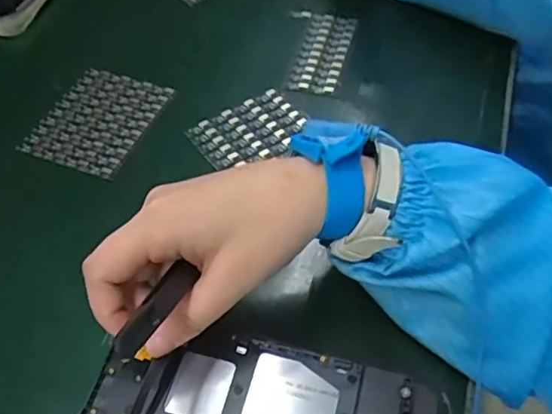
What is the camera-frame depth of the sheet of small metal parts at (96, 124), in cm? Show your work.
Opposite edges: (18, 148), (174, 90)
True size across the view ≈ 12.5 cm
Apparent size = √((174 - 18)² + (148 - 90)²) = 166 px
Focal length ≈ 550 px
Depth = focal length · true size / apparent size = 550 · 12.5 / 166 = 41.4 cm
